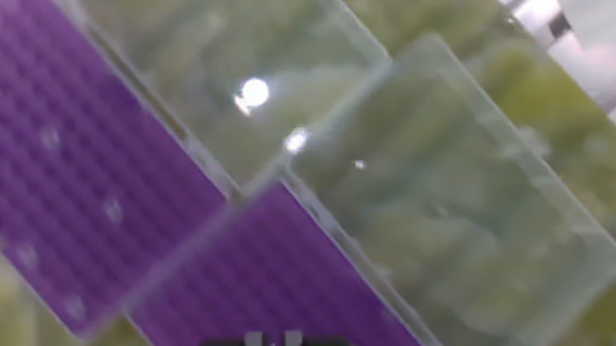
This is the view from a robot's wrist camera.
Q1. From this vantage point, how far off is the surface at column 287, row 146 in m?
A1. 0.357

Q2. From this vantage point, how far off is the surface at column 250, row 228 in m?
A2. 0.317

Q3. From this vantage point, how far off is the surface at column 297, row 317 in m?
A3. 0.320

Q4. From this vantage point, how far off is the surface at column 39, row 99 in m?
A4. 0.310

